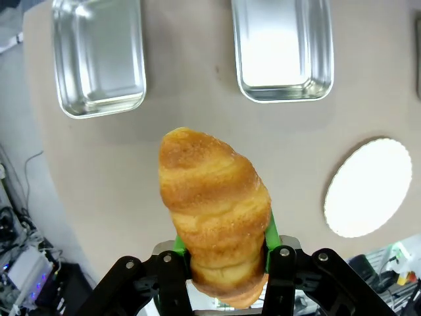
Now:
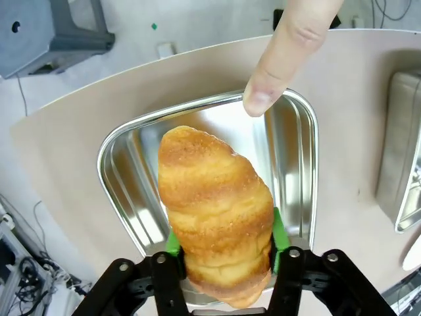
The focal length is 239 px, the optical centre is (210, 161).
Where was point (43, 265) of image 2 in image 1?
[22, 222]
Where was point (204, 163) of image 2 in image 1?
moved
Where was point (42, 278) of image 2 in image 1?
[17, 232]
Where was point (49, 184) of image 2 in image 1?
[32, 43]
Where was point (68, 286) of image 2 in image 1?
[40, 248]
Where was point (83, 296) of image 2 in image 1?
[51, 264]
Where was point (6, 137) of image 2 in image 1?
[18, 92]
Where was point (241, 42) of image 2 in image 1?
out of view
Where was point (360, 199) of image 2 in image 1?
[224, 81]
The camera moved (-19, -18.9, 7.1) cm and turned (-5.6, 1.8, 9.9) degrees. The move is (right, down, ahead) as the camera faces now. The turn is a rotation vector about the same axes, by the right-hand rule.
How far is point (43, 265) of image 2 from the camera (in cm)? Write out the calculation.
In image 1: (22, 222)
Lens distortion: too large to triangulate
Depth by eye ≈ 138.4 cm
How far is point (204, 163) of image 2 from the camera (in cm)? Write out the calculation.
In image 1: it moved, so can't triangulate
Depth by eye ≈ 10.3 cm
